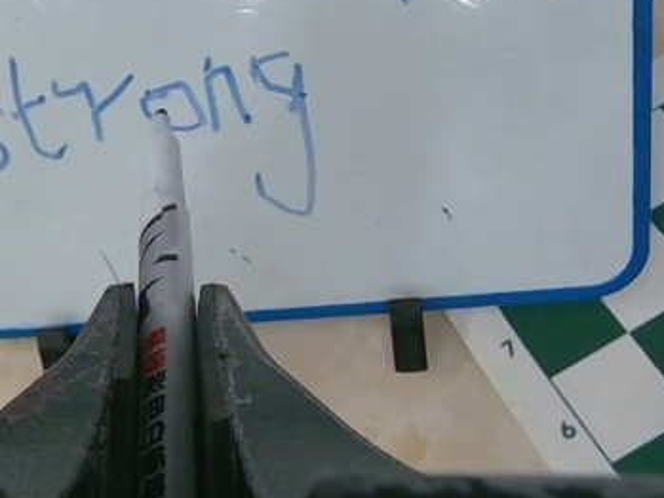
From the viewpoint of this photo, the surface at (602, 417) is 0.34 m away.
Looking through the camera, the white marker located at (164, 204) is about 0.15 m away.
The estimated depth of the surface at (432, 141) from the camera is 0.31 m.
